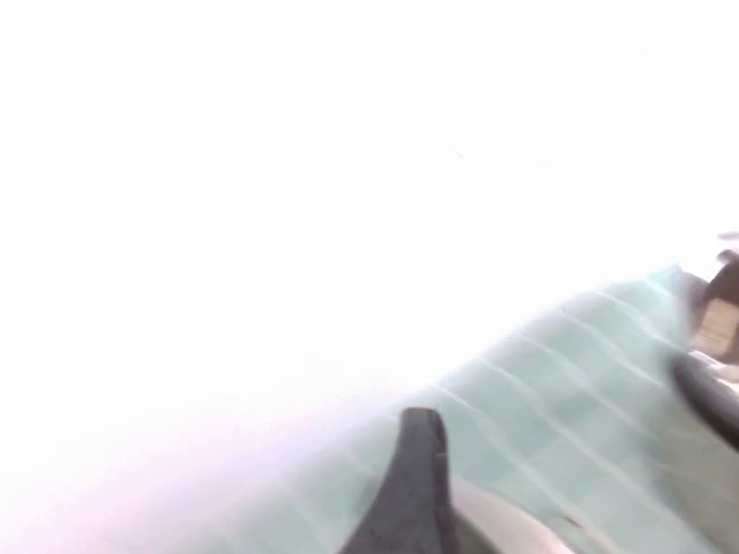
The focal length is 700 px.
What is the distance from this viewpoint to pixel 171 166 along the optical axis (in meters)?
0.302

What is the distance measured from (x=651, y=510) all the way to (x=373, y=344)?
23.2cm

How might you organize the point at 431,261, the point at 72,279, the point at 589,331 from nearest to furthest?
the point at 72,279 < the point at 431,261 < the point at 589,331

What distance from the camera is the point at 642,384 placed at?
0.574 m

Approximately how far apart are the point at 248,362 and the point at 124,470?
8.3 cm

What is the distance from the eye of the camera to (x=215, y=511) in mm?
417

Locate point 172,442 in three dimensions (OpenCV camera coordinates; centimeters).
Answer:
(-10.2, 8.3, 37.3)

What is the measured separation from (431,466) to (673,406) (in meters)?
0.526

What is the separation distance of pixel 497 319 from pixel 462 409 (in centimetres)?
8.2

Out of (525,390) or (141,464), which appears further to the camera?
(525,390)

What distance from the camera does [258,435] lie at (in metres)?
0.409

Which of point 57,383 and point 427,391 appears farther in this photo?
point 427,391

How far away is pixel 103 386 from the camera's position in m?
0.335

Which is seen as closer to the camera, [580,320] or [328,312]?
[328,312]

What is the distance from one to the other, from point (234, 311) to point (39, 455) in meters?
0.113

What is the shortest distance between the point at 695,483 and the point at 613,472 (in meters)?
0.056

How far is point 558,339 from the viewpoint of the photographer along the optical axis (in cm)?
61.1

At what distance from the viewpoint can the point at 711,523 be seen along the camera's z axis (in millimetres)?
477

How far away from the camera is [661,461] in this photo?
0.517m

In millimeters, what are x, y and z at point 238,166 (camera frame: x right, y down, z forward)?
(-58, -55, 320)

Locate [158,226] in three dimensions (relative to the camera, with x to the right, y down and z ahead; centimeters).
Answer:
(-9.2, -2.7, 31.2)

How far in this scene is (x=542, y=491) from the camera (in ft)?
1.638

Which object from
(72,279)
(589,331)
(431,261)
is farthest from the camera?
(589,331)
